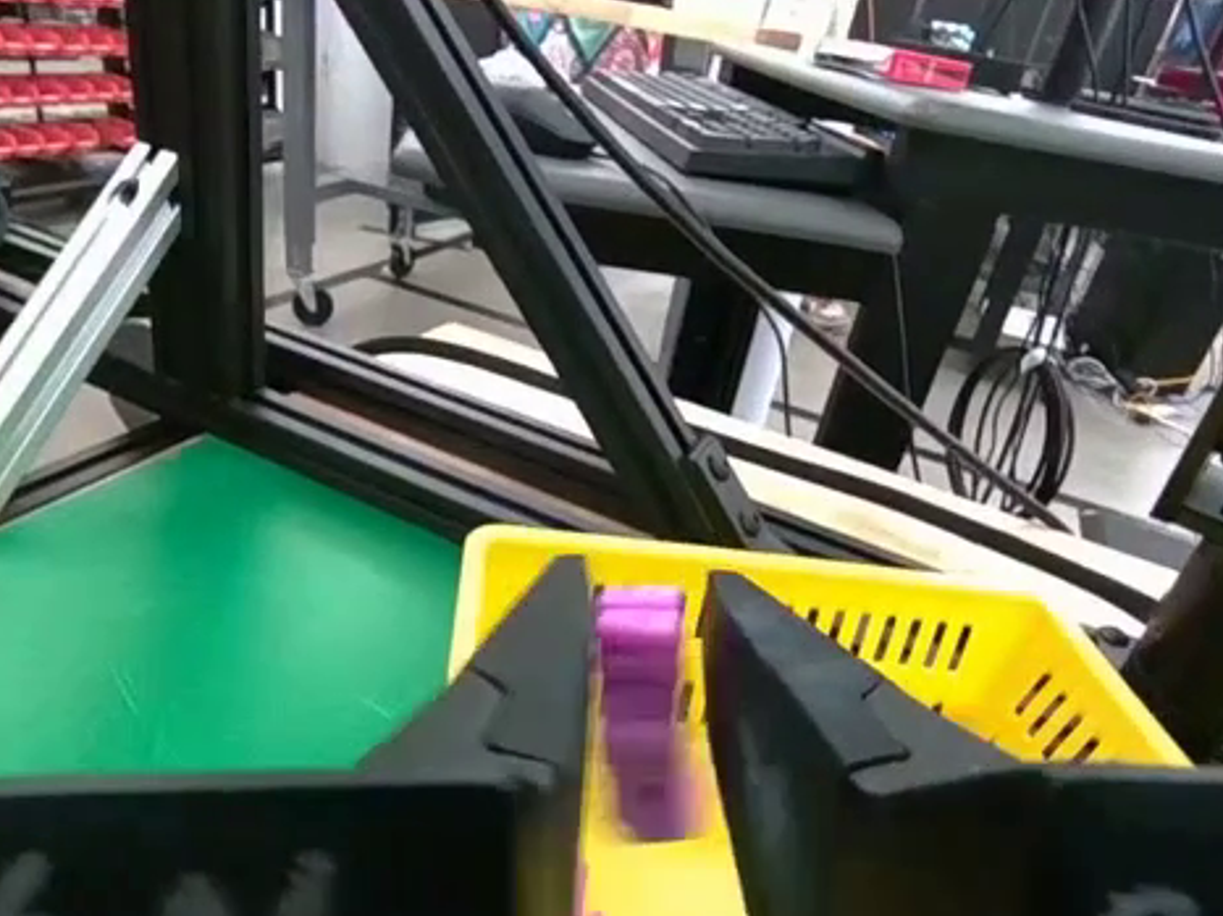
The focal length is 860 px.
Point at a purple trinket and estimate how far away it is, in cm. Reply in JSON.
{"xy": [636, 675], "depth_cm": 10.6}
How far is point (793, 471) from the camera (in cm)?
37.7
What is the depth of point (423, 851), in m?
0.035
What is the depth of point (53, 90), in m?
2.467
